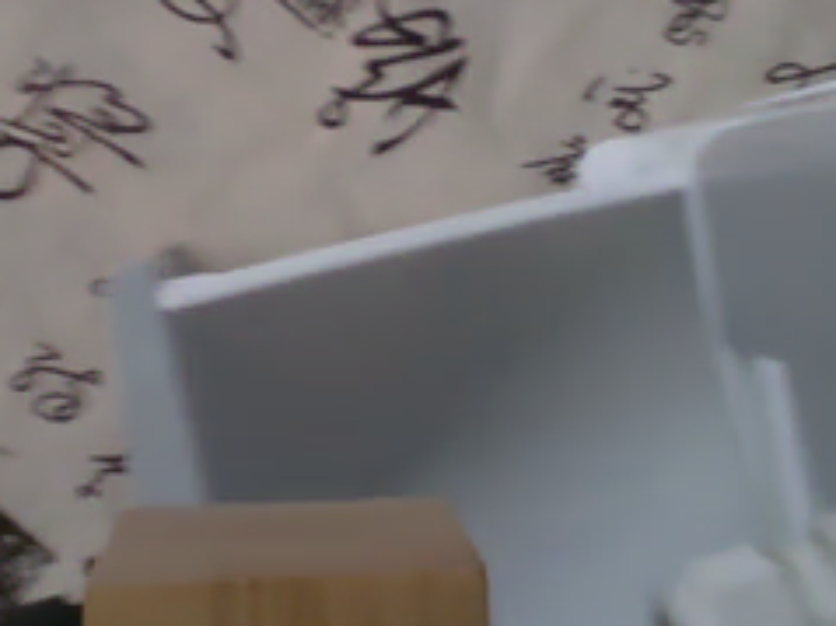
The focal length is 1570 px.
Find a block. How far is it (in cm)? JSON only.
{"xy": [285, 610], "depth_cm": 15.0}
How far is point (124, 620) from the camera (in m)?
0.149
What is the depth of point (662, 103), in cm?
41.6
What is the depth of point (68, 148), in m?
0.403
